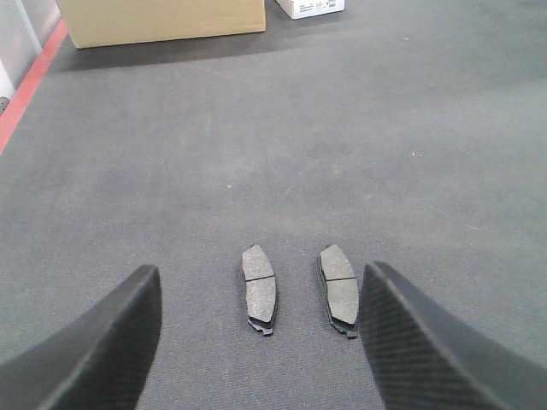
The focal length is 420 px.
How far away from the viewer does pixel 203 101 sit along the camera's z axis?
791mm

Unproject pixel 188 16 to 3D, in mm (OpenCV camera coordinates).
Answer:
(-179, -389, 974)

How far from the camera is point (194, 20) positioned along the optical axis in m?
0.98

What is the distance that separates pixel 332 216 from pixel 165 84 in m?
0.48

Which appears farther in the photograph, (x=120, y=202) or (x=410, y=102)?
(x=410, y=102)

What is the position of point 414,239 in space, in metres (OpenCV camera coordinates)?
(0.177, 0.064, 0.509)

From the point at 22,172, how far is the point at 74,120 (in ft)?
0.48

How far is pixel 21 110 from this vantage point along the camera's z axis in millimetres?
808

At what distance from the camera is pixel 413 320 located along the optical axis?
0.295 feet

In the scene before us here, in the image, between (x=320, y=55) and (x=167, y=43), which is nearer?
(x=320, y=55)

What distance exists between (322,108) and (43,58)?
681 millimetres

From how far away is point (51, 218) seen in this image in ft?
1.89

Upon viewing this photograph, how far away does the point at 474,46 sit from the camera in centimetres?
88.2

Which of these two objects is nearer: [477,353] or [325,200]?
[477,353]

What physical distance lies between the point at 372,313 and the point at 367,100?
0.68 m

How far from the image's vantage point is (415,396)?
87mm

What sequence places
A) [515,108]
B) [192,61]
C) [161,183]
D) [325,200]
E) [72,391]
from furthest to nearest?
[192,61] → [515,108] → [161,183] → [325,200] → [72,391]

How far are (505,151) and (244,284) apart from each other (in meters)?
0.43

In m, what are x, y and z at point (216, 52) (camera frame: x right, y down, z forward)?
(-0.111, -0.299, 0.946)

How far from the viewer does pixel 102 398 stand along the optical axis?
0.269 feet

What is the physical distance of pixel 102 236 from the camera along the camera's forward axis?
1.794 ft

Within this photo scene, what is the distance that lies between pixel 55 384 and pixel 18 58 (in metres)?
1.07

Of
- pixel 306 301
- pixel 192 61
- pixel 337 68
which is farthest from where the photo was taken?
pixel 192 61
